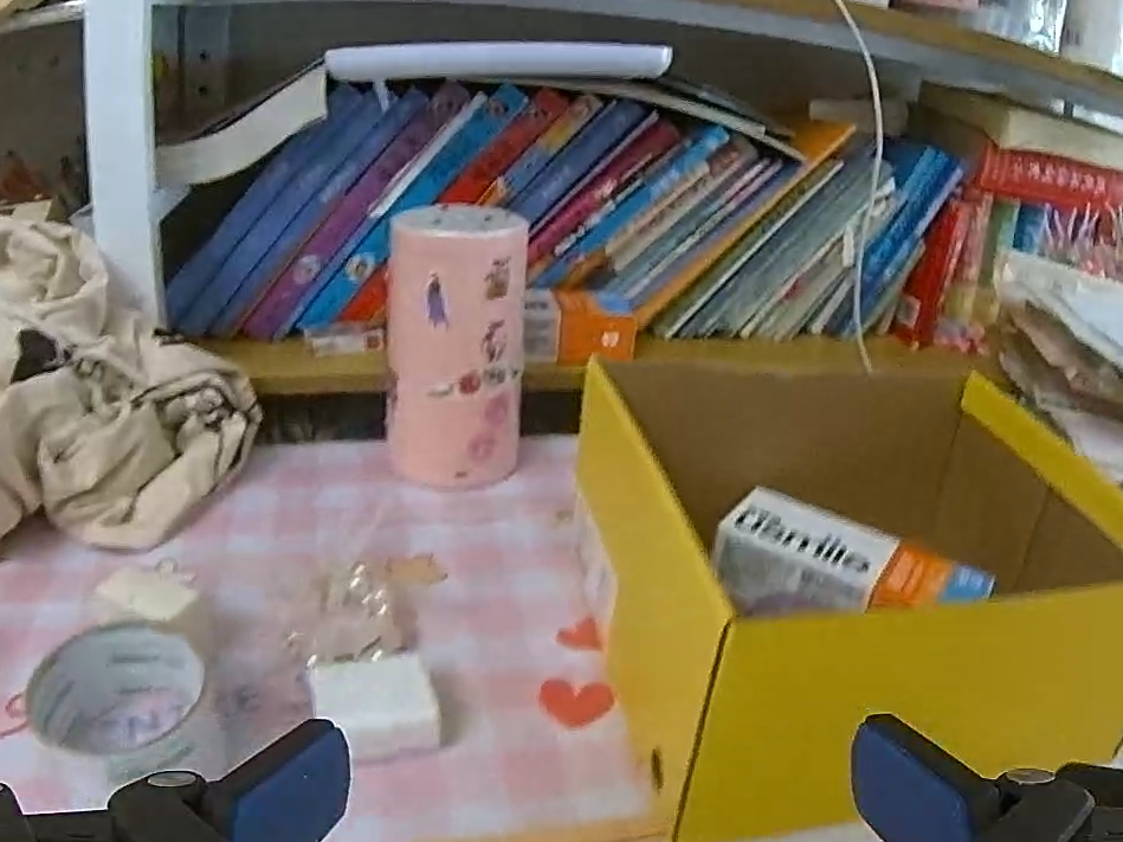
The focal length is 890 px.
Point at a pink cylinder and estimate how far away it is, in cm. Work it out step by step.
Location: (458, 349)
Opposite edges: (385, 345), (525, 348)
Span in pixels = sqrt((525 - 385)^2 + (348 - 345)^2) = 140 px
Real span ≈ 8.4 cm
Distance = focal length * real span / span in pixels = 890 * 8.4 / 140 = 53.4 cm
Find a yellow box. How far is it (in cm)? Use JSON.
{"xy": [910, 679], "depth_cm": 30.1}
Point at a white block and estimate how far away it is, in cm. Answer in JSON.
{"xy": [374, 704], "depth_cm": 34.8}
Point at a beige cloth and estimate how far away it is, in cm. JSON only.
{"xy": [45, 384], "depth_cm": 42.5}
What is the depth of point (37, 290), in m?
0.460
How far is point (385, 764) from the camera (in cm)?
35.5
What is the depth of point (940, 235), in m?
0.713
